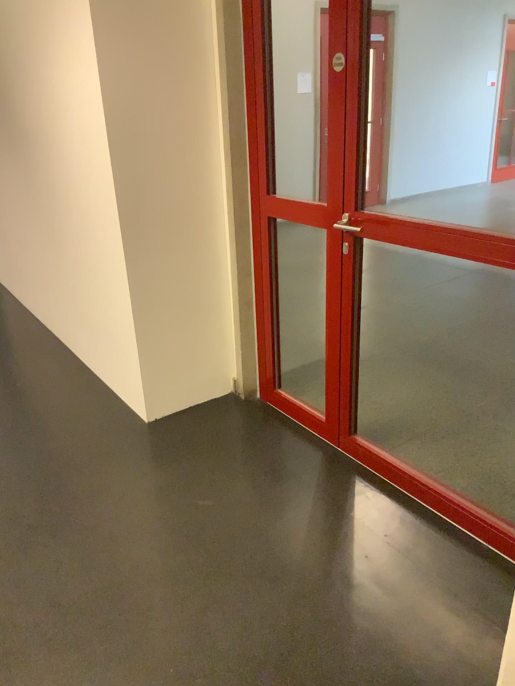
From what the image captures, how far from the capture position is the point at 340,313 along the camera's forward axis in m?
2.33

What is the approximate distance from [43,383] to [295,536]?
195 centimetres

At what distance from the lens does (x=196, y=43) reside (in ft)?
8.02

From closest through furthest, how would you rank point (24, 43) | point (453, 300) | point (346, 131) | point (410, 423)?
point (346, 131) < point (410, 423) < point (24, 43) < point (453, 300)

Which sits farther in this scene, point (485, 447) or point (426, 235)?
point (485, 447)

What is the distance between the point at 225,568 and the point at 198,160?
1.75 m

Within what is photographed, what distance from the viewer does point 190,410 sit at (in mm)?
3008

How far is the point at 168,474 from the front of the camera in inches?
98.2

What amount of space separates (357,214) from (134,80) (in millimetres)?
1087

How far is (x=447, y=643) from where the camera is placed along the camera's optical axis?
1674mm

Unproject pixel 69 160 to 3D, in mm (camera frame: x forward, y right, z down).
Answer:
(2852, -933, -874)

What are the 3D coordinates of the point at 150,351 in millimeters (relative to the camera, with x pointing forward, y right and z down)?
(2773, -516, 76)

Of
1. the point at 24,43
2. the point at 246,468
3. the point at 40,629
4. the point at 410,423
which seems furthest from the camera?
the point at 24,43

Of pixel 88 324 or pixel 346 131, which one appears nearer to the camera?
pixel 346 131

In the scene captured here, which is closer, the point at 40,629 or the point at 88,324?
the point at 40,629

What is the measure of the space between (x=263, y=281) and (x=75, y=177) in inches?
42.6

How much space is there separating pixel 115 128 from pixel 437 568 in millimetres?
2114

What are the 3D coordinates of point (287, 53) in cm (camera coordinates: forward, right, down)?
(275, 15, -136)

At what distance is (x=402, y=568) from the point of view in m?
1.94

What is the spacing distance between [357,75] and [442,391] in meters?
1.77

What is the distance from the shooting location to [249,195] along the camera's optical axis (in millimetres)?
2590

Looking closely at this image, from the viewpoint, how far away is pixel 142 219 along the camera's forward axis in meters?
2.56

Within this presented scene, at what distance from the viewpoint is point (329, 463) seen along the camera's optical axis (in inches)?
99.2
